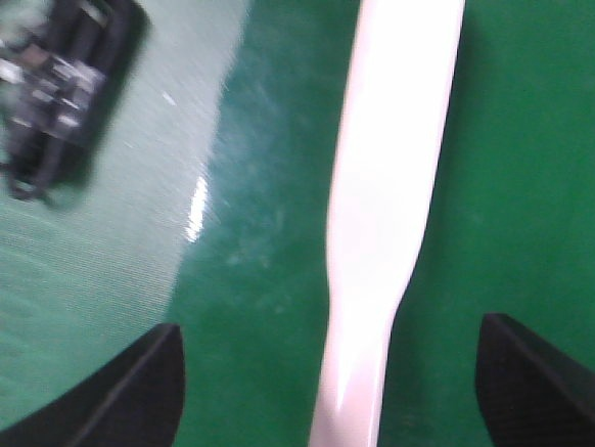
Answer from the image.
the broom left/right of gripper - right
